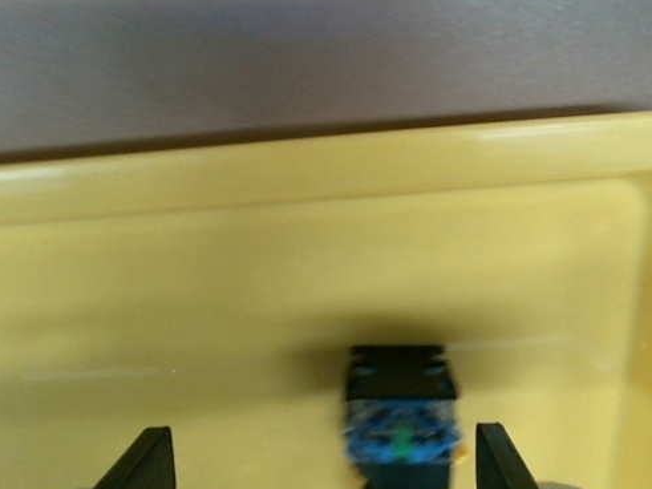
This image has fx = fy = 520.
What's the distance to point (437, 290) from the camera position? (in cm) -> 16.7cm.
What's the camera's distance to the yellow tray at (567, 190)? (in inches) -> 5.9in.
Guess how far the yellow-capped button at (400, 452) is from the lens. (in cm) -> 15.9cm.
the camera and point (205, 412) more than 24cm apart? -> No.
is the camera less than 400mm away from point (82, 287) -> Yes.
